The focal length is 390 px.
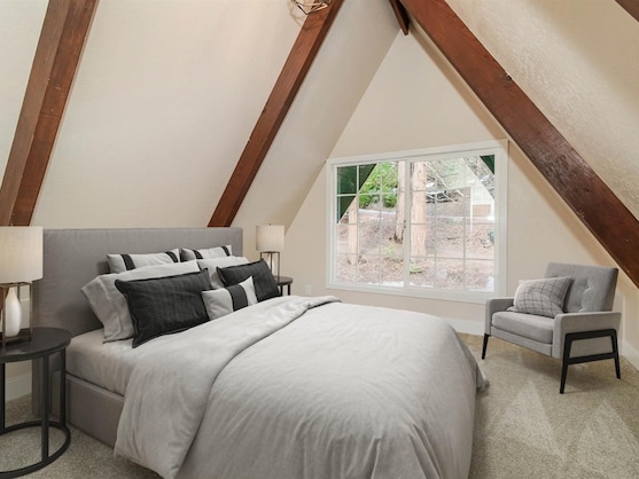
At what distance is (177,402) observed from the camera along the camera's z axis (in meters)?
1.56

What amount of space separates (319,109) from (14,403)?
11.4 ft

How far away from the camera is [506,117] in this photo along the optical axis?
2848 mm

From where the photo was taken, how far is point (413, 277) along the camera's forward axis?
448 cm

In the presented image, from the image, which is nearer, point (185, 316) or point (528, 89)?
point (185, 316)

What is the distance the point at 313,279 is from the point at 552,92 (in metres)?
3.39

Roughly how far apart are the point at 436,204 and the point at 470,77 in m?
1.63

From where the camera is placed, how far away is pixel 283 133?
3.70 meters

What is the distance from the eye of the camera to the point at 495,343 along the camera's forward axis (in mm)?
3791

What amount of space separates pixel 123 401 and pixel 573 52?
269 centimetres

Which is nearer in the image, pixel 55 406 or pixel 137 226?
pixel 55 406

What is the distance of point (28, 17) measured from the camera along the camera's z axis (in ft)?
5.42

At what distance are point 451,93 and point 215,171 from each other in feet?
8.55

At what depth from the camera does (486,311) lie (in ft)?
11.1

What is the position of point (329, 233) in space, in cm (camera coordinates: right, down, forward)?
(12, -8, 494)

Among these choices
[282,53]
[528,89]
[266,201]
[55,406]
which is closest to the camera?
[55,406]

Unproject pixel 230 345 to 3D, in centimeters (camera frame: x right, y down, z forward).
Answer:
(-41, 49, 177)

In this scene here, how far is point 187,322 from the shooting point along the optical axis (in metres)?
2.20

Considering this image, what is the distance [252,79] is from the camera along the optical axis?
3.07 m

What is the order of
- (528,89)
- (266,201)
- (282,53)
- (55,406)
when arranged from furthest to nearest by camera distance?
(266,201) > (282,53) > (528,89) > (55,406)

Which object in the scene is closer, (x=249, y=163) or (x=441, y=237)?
(x=249, y=163)

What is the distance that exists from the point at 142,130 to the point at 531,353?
3600mm

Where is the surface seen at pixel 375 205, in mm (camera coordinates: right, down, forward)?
(665, -405, 4708)
